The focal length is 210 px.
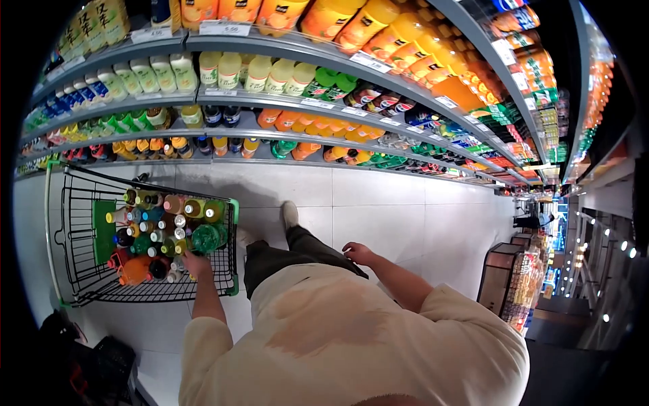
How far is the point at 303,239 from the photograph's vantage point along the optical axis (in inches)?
41.55

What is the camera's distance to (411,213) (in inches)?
80.44

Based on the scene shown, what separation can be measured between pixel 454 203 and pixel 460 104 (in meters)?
1.99

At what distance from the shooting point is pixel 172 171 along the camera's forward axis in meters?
1.04

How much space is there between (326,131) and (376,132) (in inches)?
9.57

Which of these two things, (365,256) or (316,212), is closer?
(365,256)

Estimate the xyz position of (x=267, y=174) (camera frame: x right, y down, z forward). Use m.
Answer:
(-0.450, -0.205, 1.371)

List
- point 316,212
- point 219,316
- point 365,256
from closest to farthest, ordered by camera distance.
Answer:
point 219,316
point 365,256
point 316,212

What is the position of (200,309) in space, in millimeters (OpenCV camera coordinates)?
(-344, 275, 411)

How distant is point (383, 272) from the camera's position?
0.59 meters

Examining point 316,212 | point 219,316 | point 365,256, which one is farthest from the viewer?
point 316,212

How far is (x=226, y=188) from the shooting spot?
4.235 ft

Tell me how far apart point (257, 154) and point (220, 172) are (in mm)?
291

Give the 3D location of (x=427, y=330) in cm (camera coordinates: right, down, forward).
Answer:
(12.7, 16.9, 22.0)

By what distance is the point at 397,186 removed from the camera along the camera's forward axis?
6.347 feet

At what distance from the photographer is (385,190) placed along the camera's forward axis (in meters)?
1.87

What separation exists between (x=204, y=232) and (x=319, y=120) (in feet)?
2.08

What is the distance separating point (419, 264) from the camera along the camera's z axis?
6.832 feet

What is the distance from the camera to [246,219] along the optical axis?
1367 millimetres

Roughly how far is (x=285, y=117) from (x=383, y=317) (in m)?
0.81

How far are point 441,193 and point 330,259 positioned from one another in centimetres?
204.4
